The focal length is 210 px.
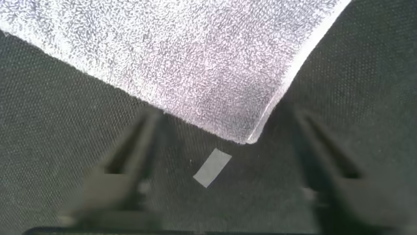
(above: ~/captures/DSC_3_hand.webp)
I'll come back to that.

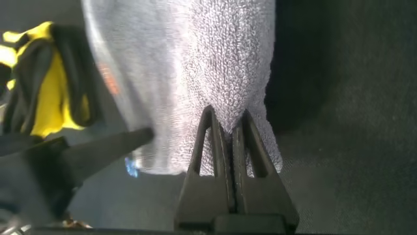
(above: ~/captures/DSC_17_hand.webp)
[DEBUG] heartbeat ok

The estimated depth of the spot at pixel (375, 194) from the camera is 15.3cm.
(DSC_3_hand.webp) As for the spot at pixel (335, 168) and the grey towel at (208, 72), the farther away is the grey towel at (208, 72).
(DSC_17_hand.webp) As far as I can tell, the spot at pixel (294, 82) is 15.8cm from the camera.
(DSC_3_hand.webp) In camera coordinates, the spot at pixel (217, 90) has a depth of 11.7cm.
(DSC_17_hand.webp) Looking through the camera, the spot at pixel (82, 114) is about 29.1cm away.
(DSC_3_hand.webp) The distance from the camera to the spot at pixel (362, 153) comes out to 15.4cm.
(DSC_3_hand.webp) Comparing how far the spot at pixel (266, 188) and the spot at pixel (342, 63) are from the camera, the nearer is the spot at pixel (342, 63).
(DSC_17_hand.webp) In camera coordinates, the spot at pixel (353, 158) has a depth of 15.4cm.
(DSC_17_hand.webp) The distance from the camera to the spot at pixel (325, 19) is 13.8cm.
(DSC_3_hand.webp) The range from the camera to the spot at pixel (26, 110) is 12.2cm.
